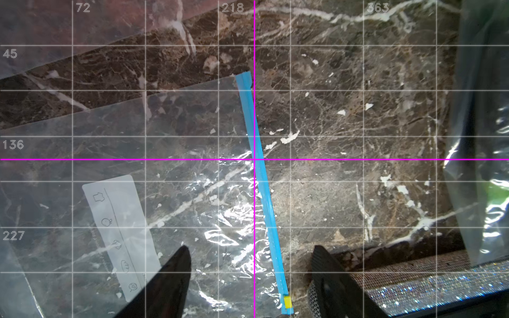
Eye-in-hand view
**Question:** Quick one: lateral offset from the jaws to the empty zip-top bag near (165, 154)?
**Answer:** left 3.4 inches

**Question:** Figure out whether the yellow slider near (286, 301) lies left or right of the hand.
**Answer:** right

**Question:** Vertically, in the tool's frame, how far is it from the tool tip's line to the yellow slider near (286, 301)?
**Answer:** down 6.4 inches

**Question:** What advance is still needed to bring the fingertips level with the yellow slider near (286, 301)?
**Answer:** 2.2 inches

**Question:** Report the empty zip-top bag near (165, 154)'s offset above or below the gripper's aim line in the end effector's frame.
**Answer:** up 0.2 inches

